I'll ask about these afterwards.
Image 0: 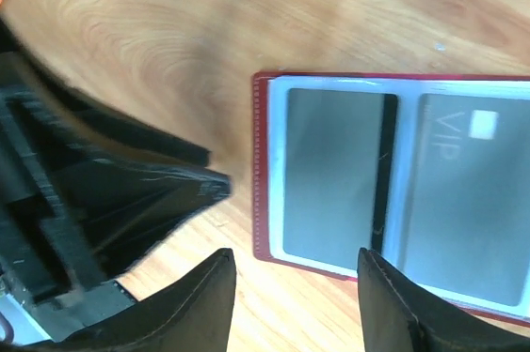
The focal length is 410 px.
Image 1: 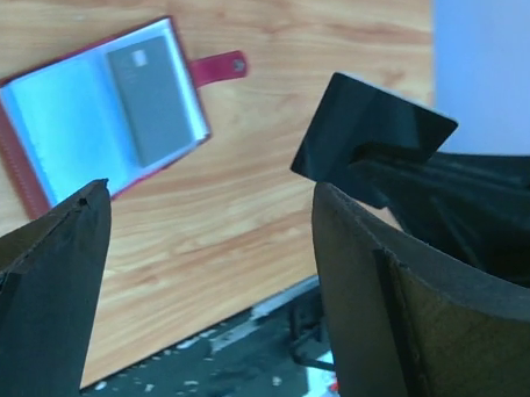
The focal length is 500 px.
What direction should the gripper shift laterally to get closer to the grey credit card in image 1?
left

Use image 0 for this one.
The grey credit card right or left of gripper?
right

